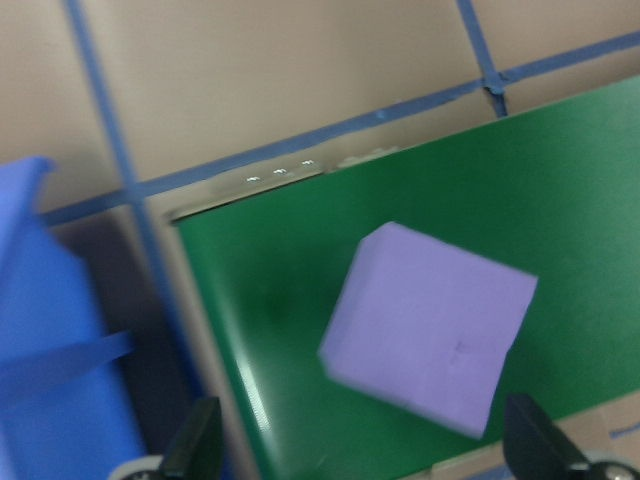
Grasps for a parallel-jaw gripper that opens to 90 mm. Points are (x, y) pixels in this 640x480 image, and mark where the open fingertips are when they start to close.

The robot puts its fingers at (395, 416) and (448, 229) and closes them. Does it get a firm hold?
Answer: Yes

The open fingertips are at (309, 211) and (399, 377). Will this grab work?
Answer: No

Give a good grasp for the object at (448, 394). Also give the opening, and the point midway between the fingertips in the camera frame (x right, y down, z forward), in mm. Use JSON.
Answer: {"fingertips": [[328, 285], [509, 355]], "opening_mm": 90, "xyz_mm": [44, 37, 214]}

